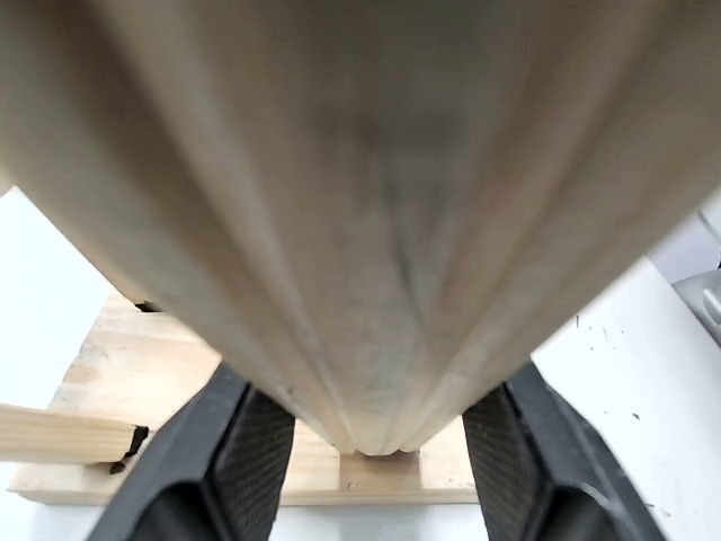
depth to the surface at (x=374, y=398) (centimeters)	7
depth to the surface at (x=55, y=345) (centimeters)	21
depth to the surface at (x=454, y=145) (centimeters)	4
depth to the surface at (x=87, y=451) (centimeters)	12
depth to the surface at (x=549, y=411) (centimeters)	6
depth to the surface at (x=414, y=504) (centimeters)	13
